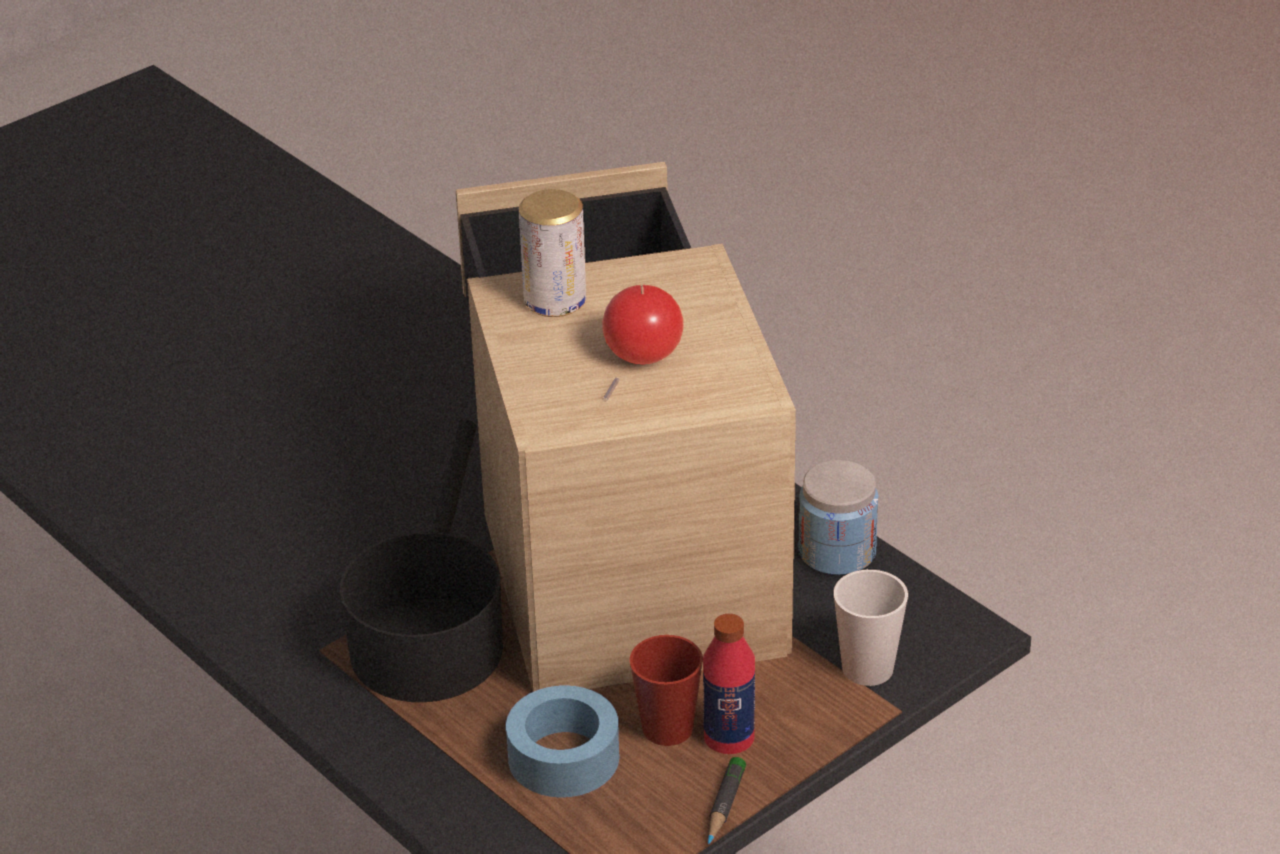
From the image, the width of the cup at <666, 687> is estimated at 6 cm.
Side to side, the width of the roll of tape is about 11 cm.
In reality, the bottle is 5 cm wide.
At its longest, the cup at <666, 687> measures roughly 11 cm.
